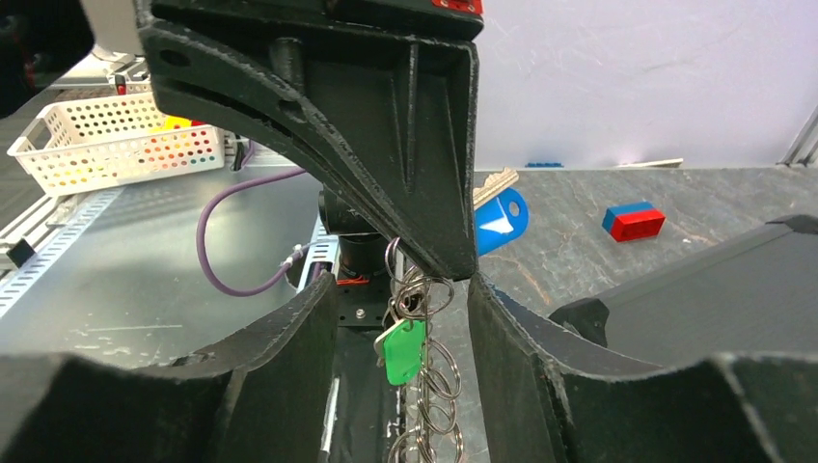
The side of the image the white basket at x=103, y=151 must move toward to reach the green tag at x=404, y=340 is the right.
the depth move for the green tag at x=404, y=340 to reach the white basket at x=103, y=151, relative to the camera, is farther
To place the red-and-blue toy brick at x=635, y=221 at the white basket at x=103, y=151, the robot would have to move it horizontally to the left in the image.
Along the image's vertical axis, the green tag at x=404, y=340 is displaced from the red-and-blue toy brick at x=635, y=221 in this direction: down.
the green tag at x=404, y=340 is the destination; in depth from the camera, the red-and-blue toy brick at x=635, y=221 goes closer
